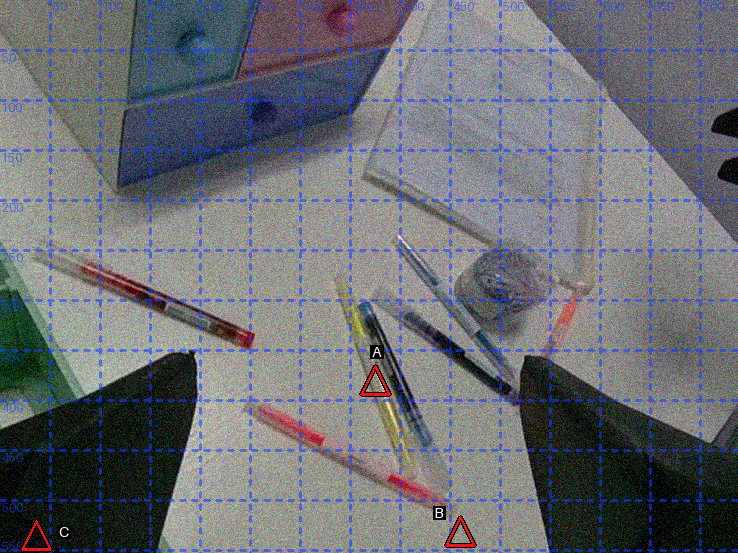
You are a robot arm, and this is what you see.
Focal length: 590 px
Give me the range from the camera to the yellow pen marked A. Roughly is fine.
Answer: ~40 cm.
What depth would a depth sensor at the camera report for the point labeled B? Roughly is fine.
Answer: ~38 cm.
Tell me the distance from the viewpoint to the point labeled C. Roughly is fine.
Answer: ~8 cm.
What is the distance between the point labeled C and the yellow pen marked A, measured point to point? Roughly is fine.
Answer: ~32 cm.
